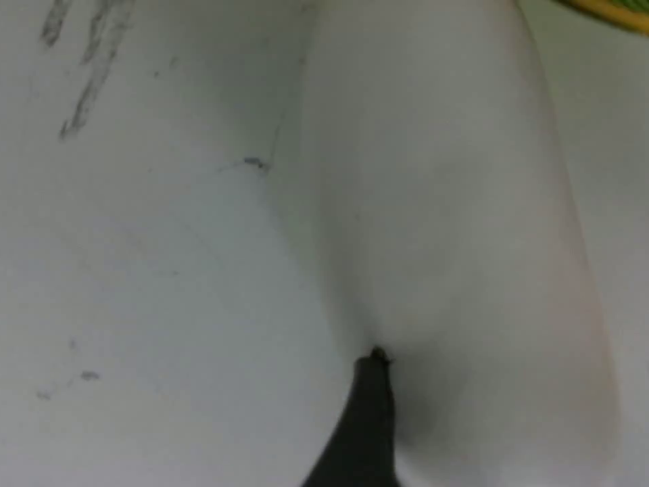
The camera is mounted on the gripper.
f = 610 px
please estimate depth for the surface at <322, 123>
(A) 13.5 centimeters
(B) 6.5 centimeters
(C) 3.1 centimeters

A

Give the depth of the surface at <415, 461> relative to the camera.
(A) 11.8 centimeters
(B) 19.9 centimeters

A

Where along the depth axis is the surface at <89, 163>, counting from the camera?
(A) 31.6 centimeters
(B) 63.2 centimeters
(C) 15.8 centimeters
(D) 126.6 centimeters

C

The surface at <322, 123> and the surface at <89, 163>: distance?
(A) 6.4 centimeters
(B) 3.0 centimeters

A

I want to know how far the surface at <178, 33> is from the camera.
(A) 31.5 centimeters
(B) 11.0 centimeters
(C) 15.6 centimeters
(D) 22.2 centimeters

C

distance from the surface at <253, 98> to the surface at <178, 33>?
(A) 1.4 centimeters
(B) 2.4 centimeters

B

